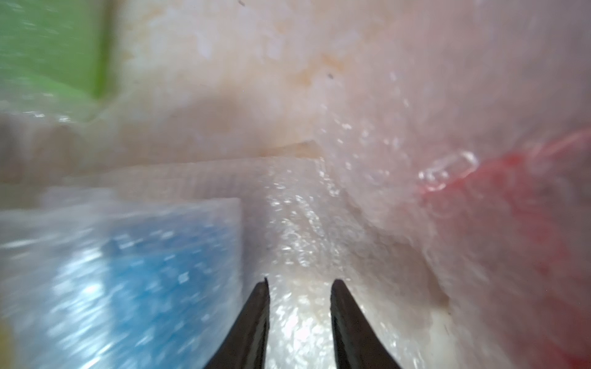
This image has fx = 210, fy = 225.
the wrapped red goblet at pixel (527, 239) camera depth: 0.104m
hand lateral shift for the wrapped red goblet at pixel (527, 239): 0.115m right
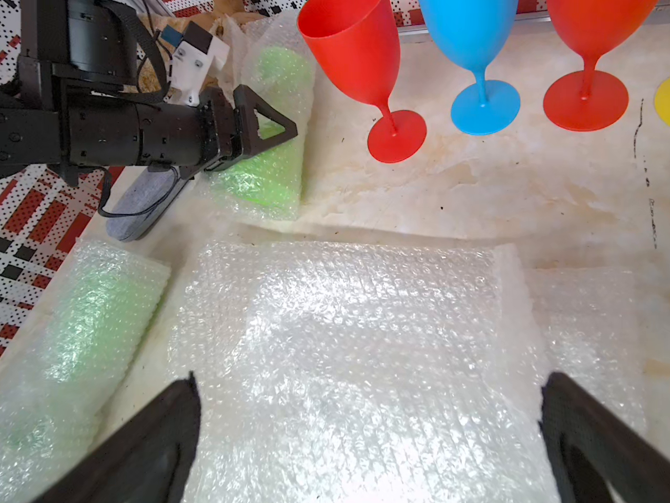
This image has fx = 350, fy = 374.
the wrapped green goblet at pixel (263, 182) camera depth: 0.392m
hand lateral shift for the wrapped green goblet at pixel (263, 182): 0.114m left
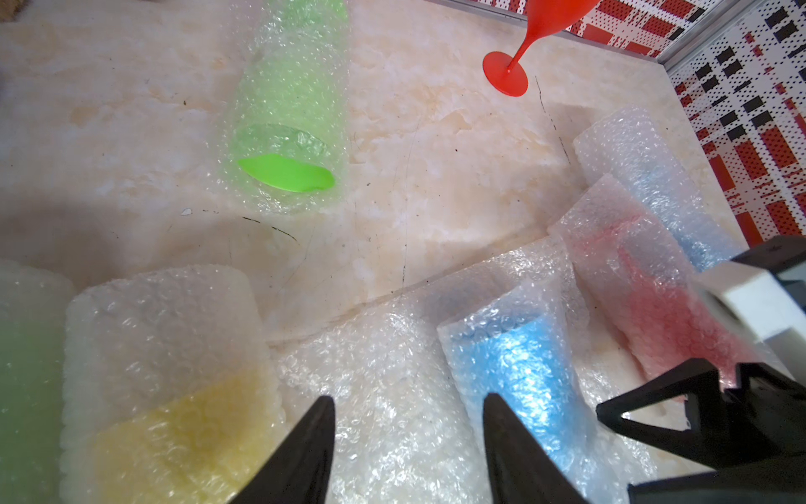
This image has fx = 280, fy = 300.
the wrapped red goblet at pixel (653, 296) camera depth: 0.276m
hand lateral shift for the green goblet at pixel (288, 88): 0.084m left
